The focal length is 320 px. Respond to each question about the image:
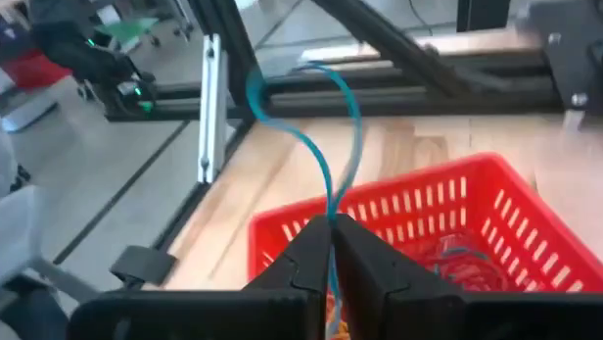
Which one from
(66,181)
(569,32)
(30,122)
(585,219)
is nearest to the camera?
(585,219)

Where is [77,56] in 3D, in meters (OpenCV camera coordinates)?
(-0.287, -0.146, 0.405)

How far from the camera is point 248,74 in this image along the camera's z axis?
13.96 inches

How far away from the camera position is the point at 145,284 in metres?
0.251

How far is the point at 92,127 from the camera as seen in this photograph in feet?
8.762

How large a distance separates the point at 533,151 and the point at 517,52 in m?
0.147

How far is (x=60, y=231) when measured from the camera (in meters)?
1.737

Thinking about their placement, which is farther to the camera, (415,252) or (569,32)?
(569,32)

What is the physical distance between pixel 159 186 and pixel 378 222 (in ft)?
5.952

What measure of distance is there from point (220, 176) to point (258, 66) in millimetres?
133

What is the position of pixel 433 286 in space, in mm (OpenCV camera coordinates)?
(25, 22, 60)

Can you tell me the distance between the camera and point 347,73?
380 mm

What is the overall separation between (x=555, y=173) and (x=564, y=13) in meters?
0.220

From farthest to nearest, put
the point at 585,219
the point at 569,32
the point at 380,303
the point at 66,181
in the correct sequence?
the point at 66,181 > the point at 569,32 > the point at 585,219 > the point at 380,303

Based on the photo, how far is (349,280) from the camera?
8.4cm

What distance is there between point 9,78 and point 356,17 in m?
3.311

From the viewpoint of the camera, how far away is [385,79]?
1.149ft

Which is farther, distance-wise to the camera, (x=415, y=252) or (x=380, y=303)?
(x=415, y=252)

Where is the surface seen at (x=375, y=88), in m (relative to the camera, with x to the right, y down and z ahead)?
(0.082, -0.090, 0.352)

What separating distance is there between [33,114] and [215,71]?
11.573 feet

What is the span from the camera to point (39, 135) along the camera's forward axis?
275.7 cm

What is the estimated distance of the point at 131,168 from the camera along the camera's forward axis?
2.033m

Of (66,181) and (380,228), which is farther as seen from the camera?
(66,181)
